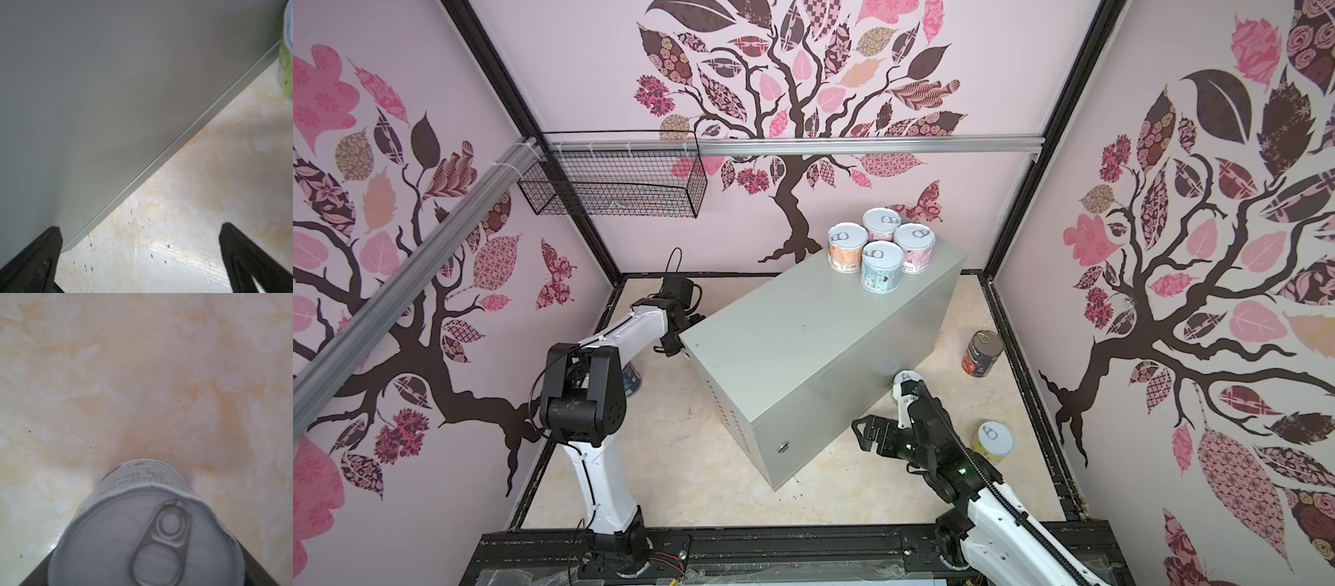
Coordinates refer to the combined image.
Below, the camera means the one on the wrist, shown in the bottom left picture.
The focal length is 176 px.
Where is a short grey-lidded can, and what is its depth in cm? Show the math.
Pixel: (108, 537)
Edge pixels: (64, 533), (230, 533)
Apparent size = 230 - 64 = 166 px
True size ~ 6.3 cm
Depth = focal length * true size / apparent size = 176 * 6.3 / 166 = 6.7 cm
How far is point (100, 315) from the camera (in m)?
0.126
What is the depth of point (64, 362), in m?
0.126
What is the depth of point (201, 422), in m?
0.138
